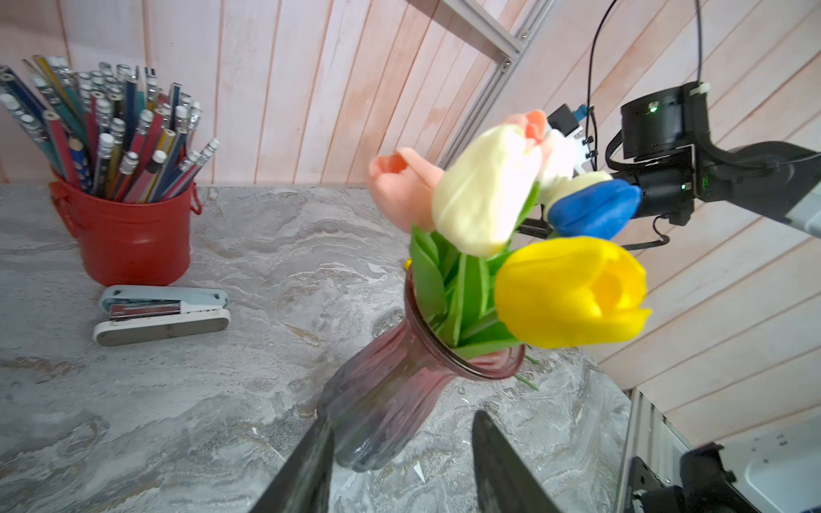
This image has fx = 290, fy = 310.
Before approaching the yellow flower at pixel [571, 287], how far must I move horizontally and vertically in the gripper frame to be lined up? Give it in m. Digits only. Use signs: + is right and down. [0.047, -0.046]
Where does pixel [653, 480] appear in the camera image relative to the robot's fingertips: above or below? below
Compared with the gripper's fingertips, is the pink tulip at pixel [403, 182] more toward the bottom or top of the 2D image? top
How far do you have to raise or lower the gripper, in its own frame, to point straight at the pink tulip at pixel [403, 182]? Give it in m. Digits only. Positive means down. -0.061
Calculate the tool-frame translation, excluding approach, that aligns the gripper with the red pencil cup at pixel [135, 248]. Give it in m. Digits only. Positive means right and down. [-0.255, 0.024]
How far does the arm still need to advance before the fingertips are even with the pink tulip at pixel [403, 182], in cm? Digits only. 6.1
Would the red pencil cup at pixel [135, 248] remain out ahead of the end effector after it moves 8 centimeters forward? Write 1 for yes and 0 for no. 1
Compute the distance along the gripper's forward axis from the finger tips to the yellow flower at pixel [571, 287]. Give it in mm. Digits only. 6
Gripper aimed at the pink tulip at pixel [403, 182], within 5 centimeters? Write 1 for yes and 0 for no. 0
